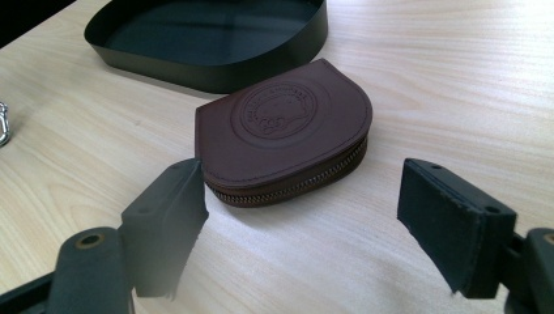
Tell me the distance from the viewpoint to the brown zip pouch at (284, 128).
It's roughly 16.5 cm from the lens.
Estimate how far from the lens point (107, 191) is.
Its depth is about 20.5 cm.
How far away does point (214, 242) sit from the point where this was shot?
That's 16.2 cm.
Tell me the distance between point (243, 244) and the brown zip pouch at (284, 128).
Close to 6.9 cm.
Camera distance of point (524, 109)?
It's about 16.7 cm away.
distance from camera to point (243, 244)?
15.8 cm.
How far into the scene is point (152, 199), counting from the camera?
Its depth is about 7.2 cm.
Of point (418, 105) and point (103, 119), which is a longer way from the camera?
Point (103, 119), I'd say.
